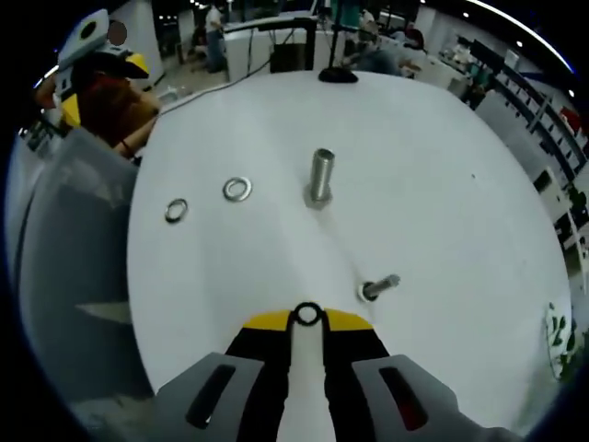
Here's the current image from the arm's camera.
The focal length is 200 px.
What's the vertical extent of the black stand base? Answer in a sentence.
Its top is 2.9 cm up.

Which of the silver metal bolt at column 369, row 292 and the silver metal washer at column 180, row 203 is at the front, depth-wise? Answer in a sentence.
That's the silver metal bolt.

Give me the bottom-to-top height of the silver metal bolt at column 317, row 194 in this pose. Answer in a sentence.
It's 6.6 cm tall.

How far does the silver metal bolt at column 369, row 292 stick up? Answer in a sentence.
Its top is 5.9 cm up.

